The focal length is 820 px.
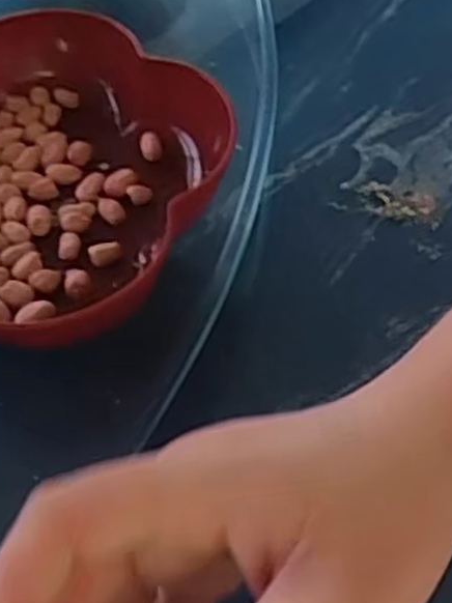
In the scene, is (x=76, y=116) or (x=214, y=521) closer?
(x=214, y=521)

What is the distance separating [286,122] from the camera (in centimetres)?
45.2

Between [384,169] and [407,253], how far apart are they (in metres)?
0.060

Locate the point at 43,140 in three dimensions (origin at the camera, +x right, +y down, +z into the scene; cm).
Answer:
(-8.3, -7.3, 37.9)

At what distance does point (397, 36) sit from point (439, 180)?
12.7 cm

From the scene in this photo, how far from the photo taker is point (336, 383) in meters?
0.354

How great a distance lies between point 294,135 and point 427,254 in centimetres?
10.3

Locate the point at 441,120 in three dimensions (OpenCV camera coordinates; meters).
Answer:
(0.116, -0.097, 0.452)

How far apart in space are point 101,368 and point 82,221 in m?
0.063

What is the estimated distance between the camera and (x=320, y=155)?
17.31 inches

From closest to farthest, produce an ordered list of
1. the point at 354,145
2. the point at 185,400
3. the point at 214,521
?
1. the point at 214,521
2. the point at 185,400
3. the point at 354,145

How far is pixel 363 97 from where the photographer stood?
0.465 m

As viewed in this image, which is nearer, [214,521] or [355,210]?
[214,521]

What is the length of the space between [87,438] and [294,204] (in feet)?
0.528

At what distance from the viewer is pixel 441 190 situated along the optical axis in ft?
1.374

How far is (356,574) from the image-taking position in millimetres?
199

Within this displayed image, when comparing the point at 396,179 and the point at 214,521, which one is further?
the point at 396,179

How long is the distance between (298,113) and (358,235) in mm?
93

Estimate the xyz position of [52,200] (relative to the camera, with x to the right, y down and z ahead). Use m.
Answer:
(-0.077, -0.044, 0.367)

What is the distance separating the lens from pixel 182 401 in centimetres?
34.8

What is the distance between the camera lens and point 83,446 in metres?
0.340

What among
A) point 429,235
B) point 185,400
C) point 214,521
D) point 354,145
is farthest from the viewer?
point 354,145

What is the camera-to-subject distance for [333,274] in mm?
389
